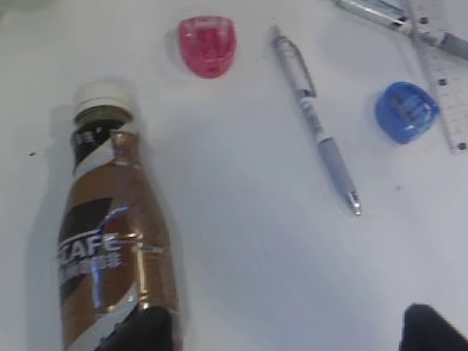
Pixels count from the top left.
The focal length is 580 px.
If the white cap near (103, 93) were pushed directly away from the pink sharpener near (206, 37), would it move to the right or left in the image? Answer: left
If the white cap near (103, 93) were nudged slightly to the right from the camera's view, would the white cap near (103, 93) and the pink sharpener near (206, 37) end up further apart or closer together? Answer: closer together
